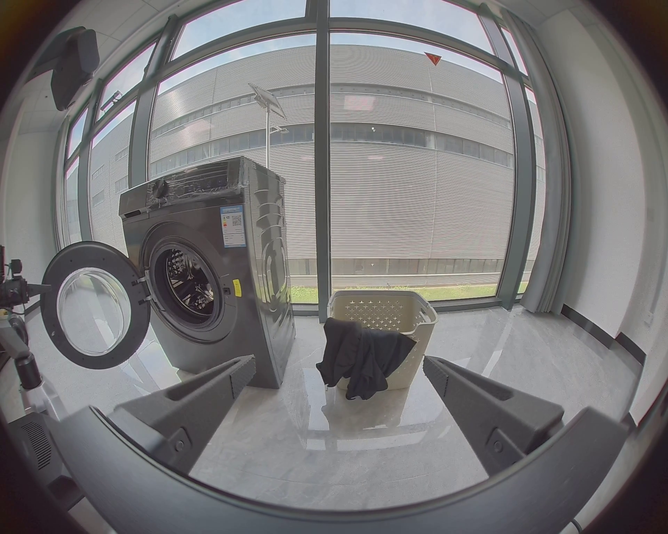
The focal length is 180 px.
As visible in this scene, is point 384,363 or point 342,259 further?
point 342,259

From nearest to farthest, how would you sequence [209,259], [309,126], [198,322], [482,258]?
[209,259]
[198,322]
[309,126]
[482,258]

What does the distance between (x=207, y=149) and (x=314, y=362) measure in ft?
4.68

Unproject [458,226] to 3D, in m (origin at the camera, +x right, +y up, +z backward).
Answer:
(0.844, 0.274, -1.067)

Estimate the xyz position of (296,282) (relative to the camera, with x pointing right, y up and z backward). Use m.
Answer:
(-0.249, -0.105, -1.198)

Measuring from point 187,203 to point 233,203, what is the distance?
0.505 ft

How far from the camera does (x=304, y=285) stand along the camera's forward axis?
1.21 metres

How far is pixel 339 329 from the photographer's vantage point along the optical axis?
53.3 centimetres

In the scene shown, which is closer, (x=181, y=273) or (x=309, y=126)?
(x=181, y=273)

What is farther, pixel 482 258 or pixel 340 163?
pixel 482 258

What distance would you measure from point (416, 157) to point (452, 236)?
57.5cm

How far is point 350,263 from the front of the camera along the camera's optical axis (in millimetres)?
1159

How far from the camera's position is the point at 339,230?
1.09m

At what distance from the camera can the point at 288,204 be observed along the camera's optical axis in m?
1.03

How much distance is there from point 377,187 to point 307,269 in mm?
666

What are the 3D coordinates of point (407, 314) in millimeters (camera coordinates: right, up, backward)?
(334, -216, -773)

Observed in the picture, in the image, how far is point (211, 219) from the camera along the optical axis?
0.43 m

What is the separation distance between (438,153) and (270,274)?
3.850 ft

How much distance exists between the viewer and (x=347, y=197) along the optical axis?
102.4cm

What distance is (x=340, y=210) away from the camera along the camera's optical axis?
1051 millimetres

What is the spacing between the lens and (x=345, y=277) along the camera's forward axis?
1.19 m

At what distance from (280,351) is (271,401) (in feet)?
0.69

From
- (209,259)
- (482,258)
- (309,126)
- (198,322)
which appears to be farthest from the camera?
(482,258)
